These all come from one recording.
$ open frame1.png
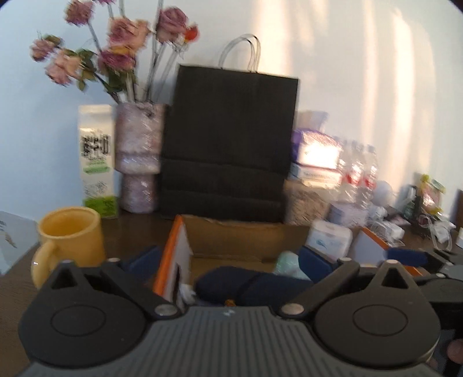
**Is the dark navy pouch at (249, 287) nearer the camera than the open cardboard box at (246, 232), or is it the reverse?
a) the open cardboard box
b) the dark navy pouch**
b)

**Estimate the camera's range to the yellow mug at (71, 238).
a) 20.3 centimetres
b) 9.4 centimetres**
a)

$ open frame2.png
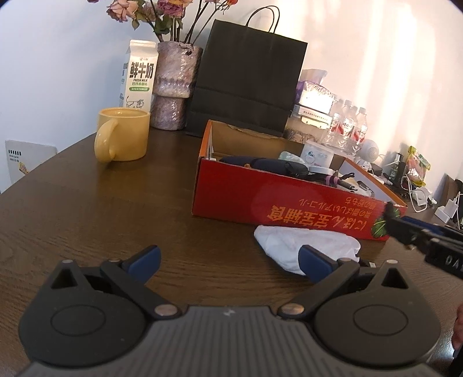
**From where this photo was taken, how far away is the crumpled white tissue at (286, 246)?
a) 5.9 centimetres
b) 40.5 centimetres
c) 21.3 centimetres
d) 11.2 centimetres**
c)

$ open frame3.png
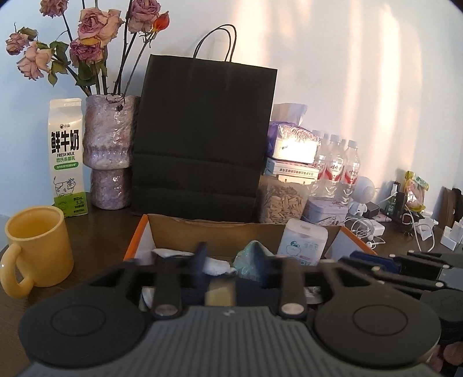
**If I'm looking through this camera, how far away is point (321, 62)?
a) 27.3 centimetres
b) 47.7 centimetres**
b)

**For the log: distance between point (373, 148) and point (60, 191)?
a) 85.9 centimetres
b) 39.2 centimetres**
a)

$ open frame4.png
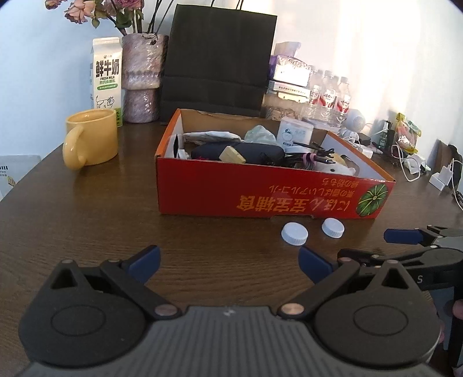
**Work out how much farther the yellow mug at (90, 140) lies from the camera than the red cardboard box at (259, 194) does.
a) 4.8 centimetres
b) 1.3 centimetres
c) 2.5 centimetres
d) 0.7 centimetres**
a)

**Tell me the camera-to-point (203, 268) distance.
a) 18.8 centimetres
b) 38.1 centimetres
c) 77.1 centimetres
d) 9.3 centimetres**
a)

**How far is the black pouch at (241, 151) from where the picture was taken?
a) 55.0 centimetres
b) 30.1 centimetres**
b)

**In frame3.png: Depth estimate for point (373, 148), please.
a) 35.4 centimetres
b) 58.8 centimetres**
b)

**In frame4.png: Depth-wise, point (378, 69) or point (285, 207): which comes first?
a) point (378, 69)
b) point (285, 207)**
b)

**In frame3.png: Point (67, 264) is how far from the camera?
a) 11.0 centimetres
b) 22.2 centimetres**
b)

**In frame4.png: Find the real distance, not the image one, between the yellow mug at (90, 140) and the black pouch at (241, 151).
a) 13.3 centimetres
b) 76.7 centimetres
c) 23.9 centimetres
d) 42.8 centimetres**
c)

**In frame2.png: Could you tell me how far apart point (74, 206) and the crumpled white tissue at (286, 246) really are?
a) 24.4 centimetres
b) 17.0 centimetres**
a)

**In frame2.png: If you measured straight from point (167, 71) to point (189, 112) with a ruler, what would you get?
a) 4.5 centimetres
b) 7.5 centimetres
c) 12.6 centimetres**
c)

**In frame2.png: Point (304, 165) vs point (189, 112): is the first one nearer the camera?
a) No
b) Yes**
b)

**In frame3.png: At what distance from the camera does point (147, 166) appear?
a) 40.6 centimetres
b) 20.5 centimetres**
a)

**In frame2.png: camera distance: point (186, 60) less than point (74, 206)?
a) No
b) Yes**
a)

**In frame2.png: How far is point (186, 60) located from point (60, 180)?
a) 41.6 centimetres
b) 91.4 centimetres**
a)

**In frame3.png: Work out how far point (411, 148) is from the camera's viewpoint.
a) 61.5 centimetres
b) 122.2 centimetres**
a)

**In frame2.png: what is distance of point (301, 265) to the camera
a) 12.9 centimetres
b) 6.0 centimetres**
a)

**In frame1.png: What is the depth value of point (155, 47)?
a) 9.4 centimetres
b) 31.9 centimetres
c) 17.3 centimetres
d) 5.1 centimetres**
b)

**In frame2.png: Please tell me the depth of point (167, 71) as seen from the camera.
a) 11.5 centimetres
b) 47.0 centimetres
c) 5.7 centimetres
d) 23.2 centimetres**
b)

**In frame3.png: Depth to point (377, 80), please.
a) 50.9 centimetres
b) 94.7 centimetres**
a)

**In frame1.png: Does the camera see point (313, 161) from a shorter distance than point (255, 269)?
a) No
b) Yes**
a)

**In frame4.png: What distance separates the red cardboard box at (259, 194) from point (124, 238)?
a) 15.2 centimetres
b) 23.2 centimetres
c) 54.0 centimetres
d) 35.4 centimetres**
a)

